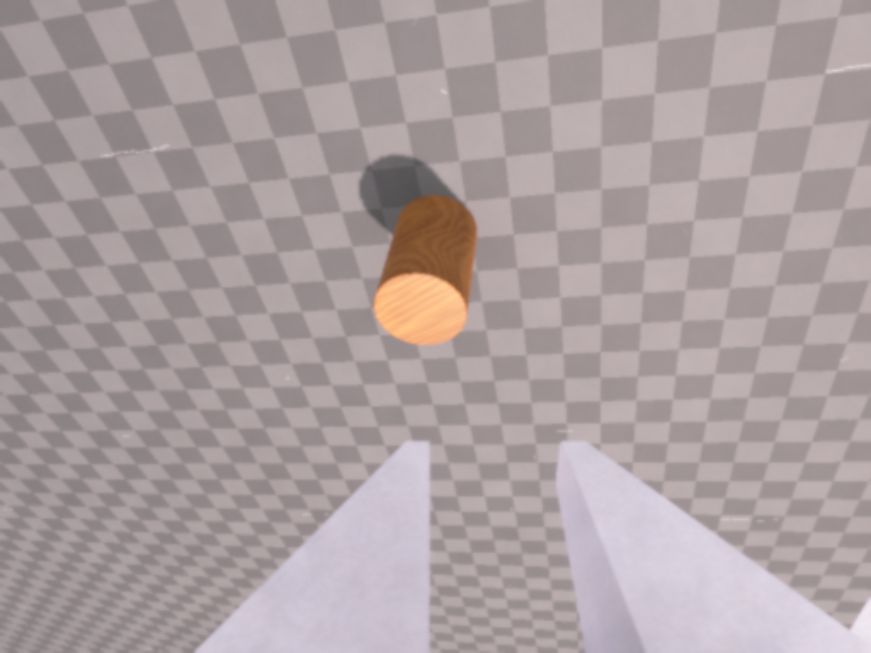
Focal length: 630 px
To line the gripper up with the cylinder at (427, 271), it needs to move 11 millimeters to the left.
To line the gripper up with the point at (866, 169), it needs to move 146 millimeters to the right.
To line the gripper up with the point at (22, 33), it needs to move 159 millimeters to the left.
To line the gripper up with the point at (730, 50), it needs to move 87 millimeters to the right.
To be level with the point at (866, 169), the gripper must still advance 145 millimeters.
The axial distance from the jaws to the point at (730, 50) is 144 millimeters.
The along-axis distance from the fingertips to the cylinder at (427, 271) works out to 120 millimeters.
